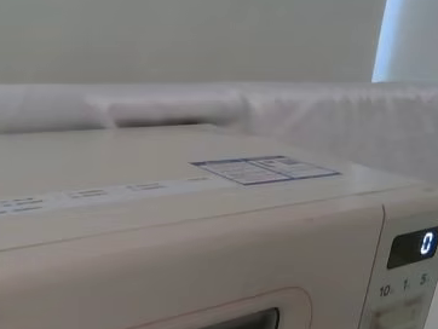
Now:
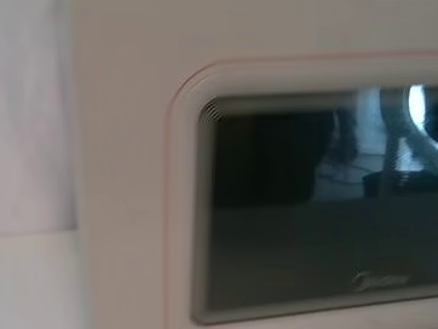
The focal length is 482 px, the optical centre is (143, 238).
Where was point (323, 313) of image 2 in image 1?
out of view
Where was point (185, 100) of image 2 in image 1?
out of view
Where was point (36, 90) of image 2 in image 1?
out of view
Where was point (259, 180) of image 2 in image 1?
out of view
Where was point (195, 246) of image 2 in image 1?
out of view
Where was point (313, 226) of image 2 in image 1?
out of view
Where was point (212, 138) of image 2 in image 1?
out of view
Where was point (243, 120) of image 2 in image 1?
out of view
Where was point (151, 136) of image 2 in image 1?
out of view
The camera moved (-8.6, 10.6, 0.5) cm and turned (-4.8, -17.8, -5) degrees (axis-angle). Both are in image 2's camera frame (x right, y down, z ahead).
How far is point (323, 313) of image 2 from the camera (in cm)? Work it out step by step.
Same point in image 1: out of view, so can't triangulate
Depth ~ 28.0 cm
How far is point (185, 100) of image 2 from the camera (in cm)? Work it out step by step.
Same point in image 1: out of view, so can't triangulate
Depth ~ 19.9 cm
